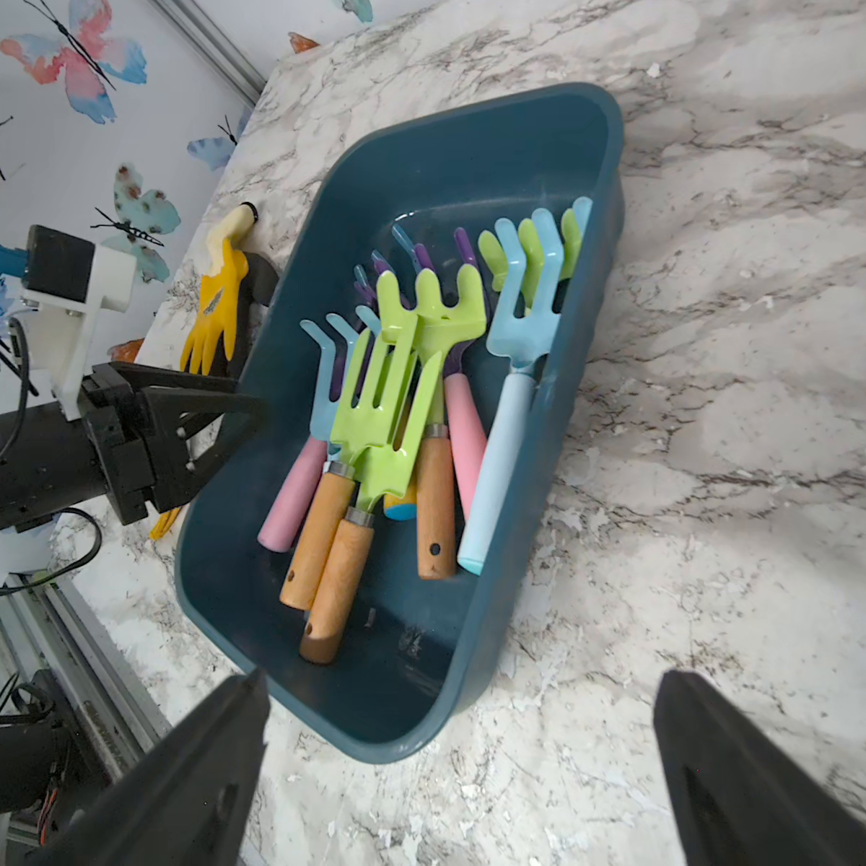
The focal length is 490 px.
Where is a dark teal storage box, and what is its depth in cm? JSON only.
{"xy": [466, 167], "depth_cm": 35.4}
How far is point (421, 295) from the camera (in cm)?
32.3
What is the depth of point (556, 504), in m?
0.283
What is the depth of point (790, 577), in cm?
21.4
